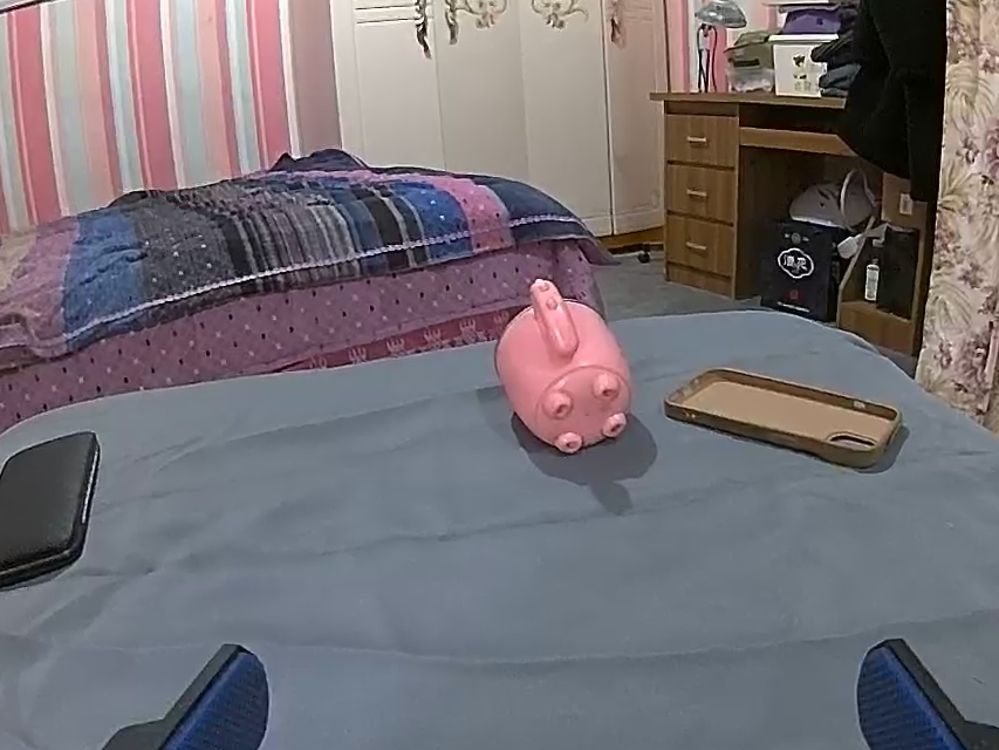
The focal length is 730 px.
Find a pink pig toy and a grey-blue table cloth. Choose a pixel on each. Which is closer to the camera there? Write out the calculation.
Pink pig toy: at (566, 384), depth ≈ 41.1 cm
Grey-blue table cloth: at (560, 666), depth ≈ 27.7 cm
Comparison: 27.7 < 41.1
Answer: grey-blue table cloth
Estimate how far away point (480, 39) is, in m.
2.520
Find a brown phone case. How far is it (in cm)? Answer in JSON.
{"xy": [782, 416], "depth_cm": 45.9}
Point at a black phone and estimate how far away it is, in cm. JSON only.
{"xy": [35, 510], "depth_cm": 36.2}
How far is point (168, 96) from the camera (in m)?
2.437
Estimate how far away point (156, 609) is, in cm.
30.8
